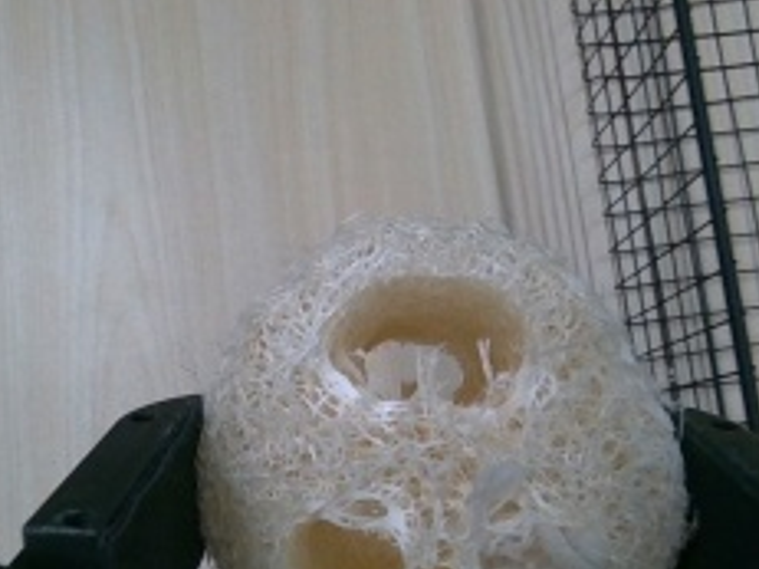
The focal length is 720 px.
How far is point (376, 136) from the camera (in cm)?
26.1
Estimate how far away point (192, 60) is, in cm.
26.5
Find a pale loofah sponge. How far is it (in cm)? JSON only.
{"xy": [445, 491], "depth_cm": 7.8}
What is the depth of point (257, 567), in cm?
8.3
